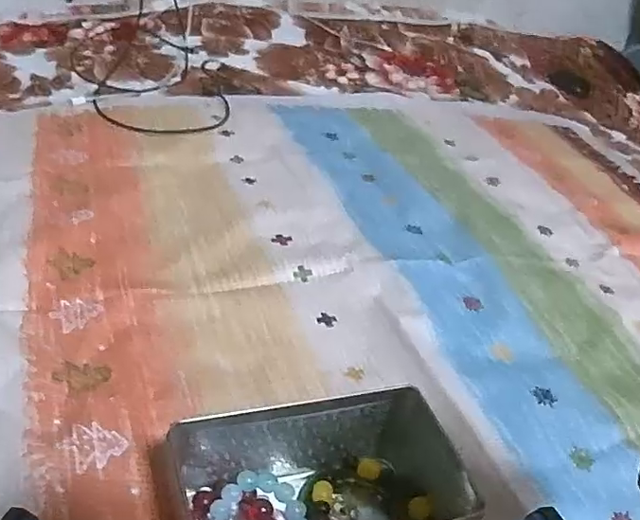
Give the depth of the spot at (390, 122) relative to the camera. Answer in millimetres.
837 millimetres
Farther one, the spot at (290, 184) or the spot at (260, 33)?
the spot at (260, 33)
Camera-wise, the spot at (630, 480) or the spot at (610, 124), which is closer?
the spot at (630, 480)
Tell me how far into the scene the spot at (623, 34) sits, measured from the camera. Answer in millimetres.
1330 millimetres
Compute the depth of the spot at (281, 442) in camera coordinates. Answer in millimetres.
301 millimetres
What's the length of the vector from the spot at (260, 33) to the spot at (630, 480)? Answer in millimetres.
910 millimetres
